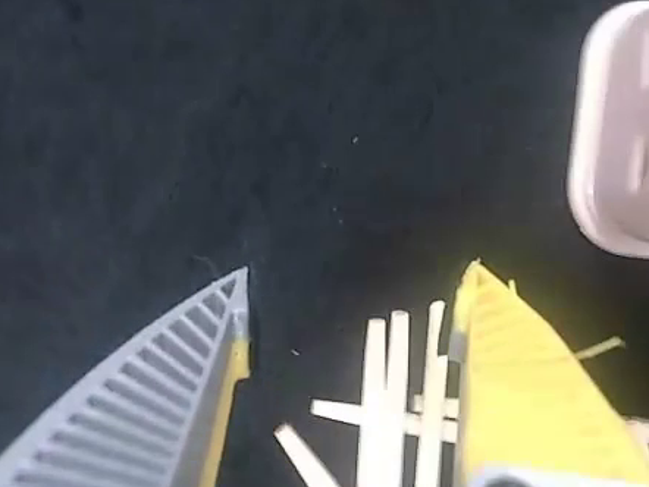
Find the real distance, not the image one, between point 15,355 and point 218,56.
Answer: 91mm
Where along the depth axis is point 144,19, counting from the camera?
Answer: 169mm
Depth reading at point 414,339?
Answer: 182mm
What's the range from the camera to point 15,355?
Answer: 170mm
